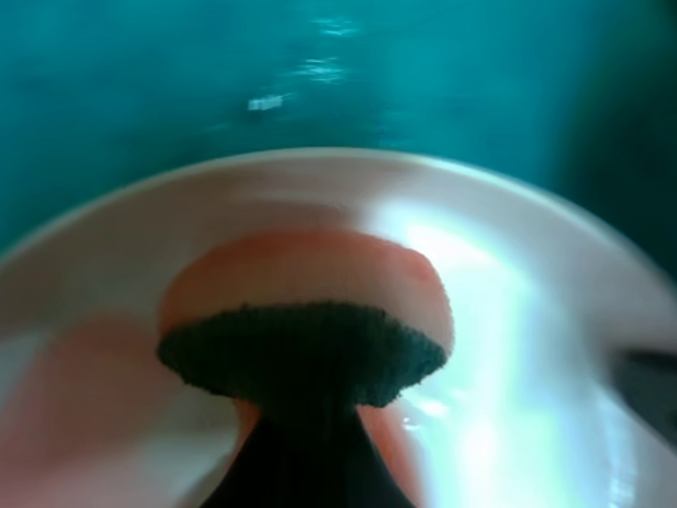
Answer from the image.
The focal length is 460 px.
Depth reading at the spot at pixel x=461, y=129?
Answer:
About 10.0 cm
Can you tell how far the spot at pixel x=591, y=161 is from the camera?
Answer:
About 10.7 cm
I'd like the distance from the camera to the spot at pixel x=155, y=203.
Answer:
About 8.9 cm
